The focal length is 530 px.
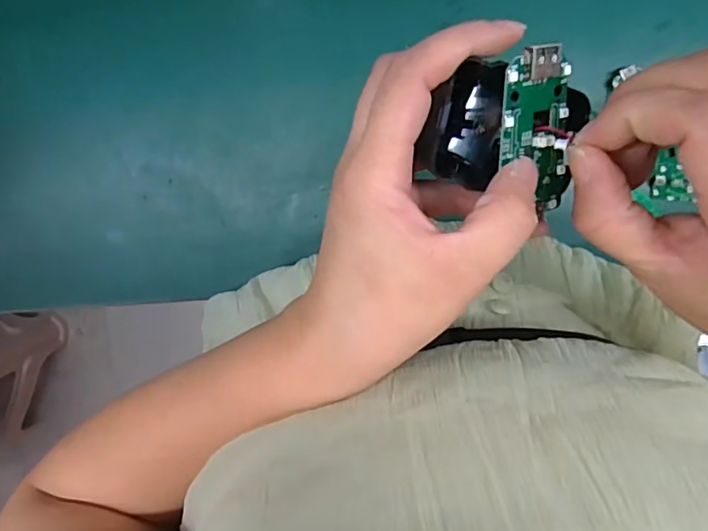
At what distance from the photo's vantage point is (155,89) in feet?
1.606

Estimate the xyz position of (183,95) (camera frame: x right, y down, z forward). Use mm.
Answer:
(-165, -165, 486)

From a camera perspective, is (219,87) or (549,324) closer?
(549,324)

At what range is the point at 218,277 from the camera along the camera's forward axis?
0.522m

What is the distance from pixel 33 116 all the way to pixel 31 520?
0.421 metres

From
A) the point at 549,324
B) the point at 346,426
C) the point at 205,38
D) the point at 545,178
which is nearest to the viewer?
the point at 346,426

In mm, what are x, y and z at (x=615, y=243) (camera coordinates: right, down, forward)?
(91, -9, 192)

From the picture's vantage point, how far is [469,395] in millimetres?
188

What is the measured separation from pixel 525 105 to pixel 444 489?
0.132 metres

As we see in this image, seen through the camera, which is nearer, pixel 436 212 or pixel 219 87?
pixel 436 212

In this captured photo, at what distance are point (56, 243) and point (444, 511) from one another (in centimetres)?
50.5

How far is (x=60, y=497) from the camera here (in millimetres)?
248

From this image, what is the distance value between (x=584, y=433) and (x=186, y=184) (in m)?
0.433

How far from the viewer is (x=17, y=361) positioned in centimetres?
123.4

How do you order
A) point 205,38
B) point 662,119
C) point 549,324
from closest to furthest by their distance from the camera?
point 662,119 < point 549,324 < point 205,38

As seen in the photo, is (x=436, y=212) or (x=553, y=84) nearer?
(x=553, y=84)

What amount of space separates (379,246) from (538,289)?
0.534 ft

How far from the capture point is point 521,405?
182 millimetres

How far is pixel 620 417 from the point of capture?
17.6 cm

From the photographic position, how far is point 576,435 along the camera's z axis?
6.72 inches

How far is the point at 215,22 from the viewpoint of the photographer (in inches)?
18.68

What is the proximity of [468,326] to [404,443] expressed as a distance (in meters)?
0.129

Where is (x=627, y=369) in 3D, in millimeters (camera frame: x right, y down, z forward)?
(97, 36, 201)
